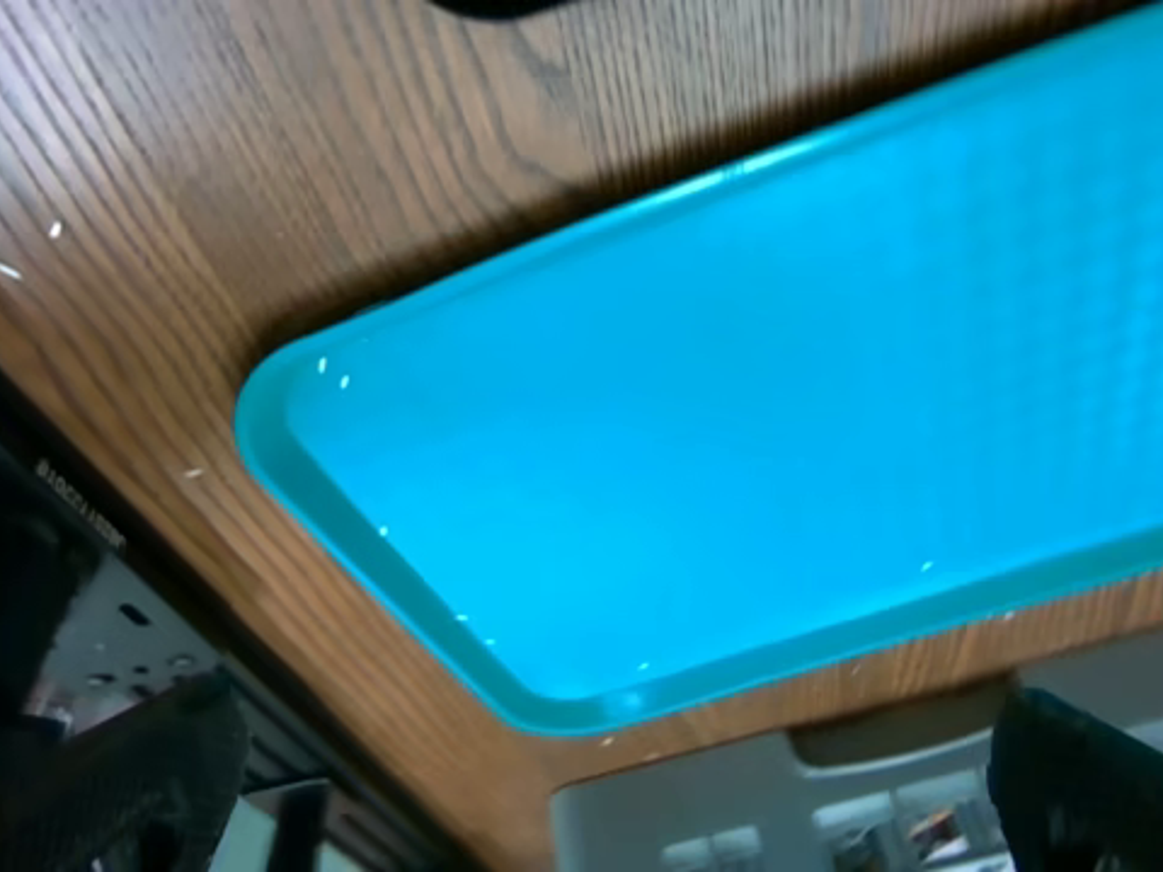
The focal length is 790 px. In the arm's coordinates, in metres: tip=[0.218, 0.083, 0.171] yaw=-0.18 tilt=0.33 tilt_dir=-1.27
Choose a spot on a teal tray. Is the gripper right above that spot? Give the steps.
Teal tray: at (904, 383)
Where the gripper would land: (524, 130)
Offset right in the image ≈ 0.143 m
Offset up in the image ≈ -0.107 m
Image right, in the arm's axes = (cos(yaw), sin(yaw)) = (cos(-0.18), sin(-0.18)) = (0.984, -0.179)
Image up, in the arm's axes = (-sin(yaw), cos(yaw)) = (0.179, 0.984)
Move = offset right × image right + offset up × image up = 0.143 × (0.984, -0.179) + (-0.107) × (0.179, 0.984) = (0.122, -0.131) m
New position = tip + move = (0.218, 0.083) + (0.122, -0.131) = (0.340, -0.048) m
Length of the move = √(0.122² + (-0.131)²) = 0.179 m
Lined up (within 0.02 m)? 0.179 ≥ 0.02, so no
